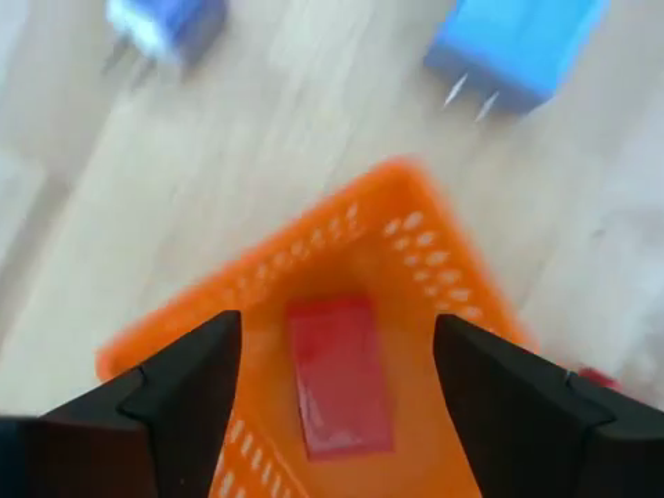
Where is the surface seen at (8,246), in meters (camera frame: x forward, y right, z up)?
(0.179, -0.138, 0.001)

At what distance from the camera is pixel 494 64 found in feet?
0.52

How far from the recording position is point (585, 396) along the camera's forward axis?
0.07 metres

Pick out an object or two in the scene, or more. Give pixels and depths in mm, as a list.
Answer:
- dark blue plug [169,22]: 151 mm
- red flat block [335,374]: 166 mm
- lighter blue plug block [516,44]: 158 mm

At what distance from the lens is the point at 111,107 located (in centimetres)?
17.8

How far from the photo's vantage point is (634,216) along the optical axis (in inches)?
7.48

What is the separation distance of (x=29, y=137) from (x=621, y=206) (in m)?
0.24

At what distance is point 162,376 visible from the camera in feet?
0.22

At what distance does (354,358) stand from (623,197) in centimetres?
12.7

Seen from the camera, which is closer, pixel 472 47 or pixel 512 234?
pixel 472 47

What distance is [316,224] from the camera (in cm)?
13.5

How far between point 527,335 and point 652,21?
5.25 inches

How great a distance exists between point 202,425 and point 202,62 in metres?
0.15

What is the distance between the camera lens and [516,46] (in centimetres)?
15.8

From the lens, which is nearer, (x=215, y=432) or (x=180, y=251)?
(x=215, y=432)

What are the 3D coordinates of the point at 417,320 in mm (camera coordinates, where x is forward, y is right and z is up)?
(186, 34, -29)

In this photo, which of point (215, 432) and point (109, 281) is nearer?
point (215, 432)

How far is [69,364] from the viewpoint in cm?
18.2
